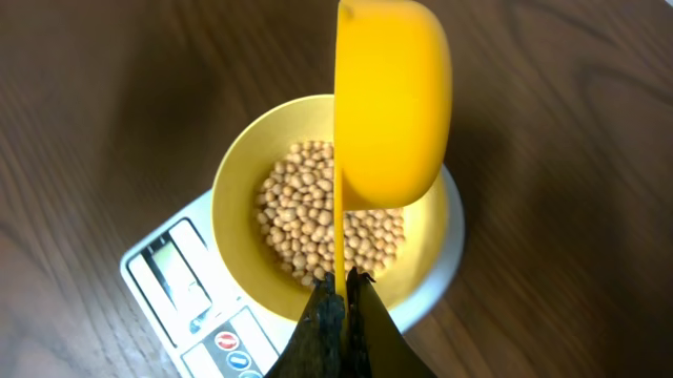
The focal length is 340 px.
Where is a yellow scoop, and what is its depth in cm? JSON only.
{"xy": [393, 63], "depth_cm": 9.5}
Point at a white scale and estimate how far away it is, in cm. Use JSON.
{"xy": [223, 336], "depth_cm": 22.0}
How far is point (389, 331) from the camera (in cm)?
6.4
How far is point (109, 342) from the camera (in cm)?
23.7
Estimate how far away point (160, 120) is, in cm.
27.3
